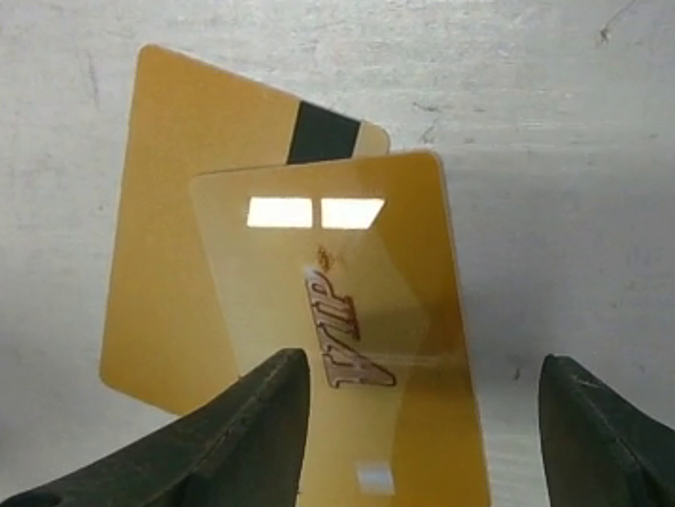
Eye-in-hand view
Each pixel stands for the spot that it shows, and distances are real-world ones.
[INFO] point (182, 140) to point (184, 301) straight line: 4 cm
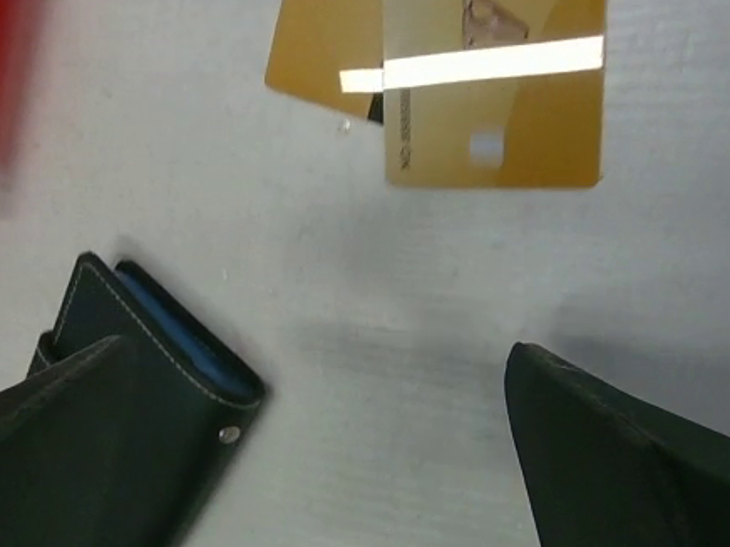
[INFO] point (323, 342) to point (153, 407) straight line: 6 cm
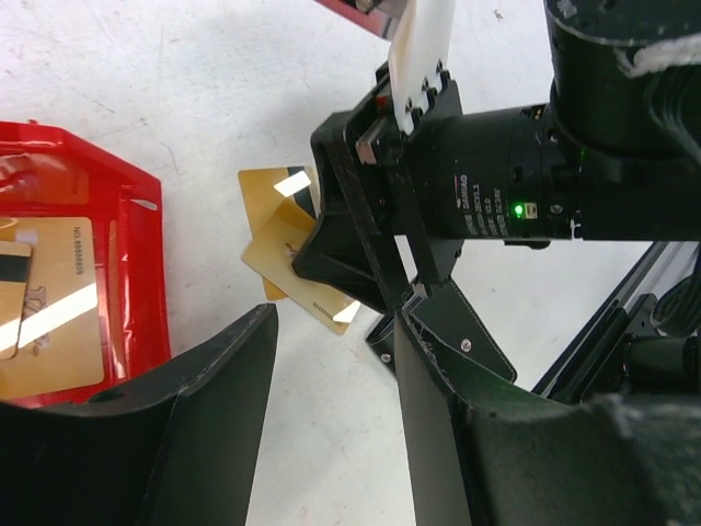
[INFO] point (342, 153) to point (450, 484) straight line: 13 cm
